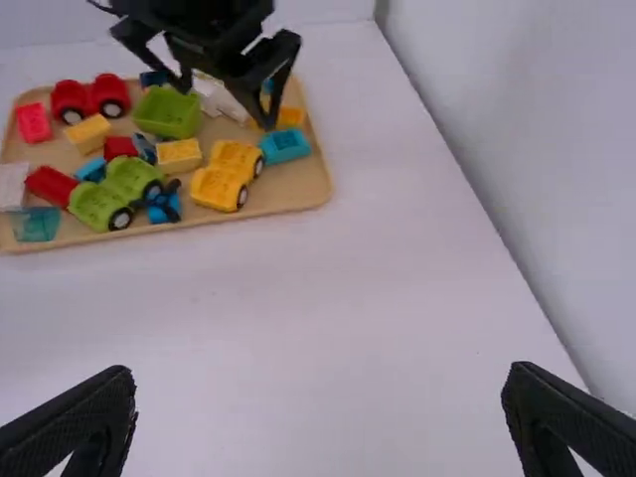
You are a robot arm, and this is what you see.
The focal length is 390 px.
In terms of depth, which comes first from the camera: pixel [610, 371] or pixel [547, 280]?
pixel [610, 371]

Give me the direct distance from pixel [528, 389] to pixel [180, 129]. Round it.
approximately 46 cm

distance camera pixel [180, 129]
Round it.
approximately 46 cm

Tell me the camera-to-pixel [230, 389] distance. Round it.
approximately 35 cm

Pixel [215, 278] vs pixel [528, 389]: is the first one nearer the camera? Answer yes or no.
no

